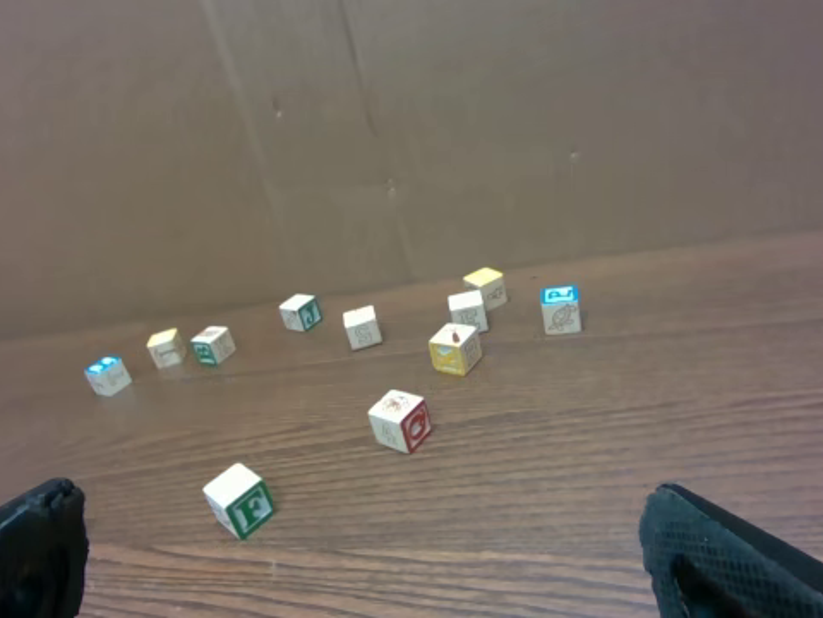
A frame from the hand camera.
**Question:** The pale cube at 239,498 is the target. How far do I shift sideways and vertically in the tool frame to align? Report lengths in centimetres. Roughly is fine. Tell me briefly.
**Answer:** It's 9 centimetres left and 18 centimetres down.

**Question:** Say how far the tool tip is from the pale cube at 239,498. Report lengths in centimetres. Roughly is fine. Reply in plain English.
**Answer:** Straight-line range from the fingertips to the pale cube at 239,498: 28 centimetres.

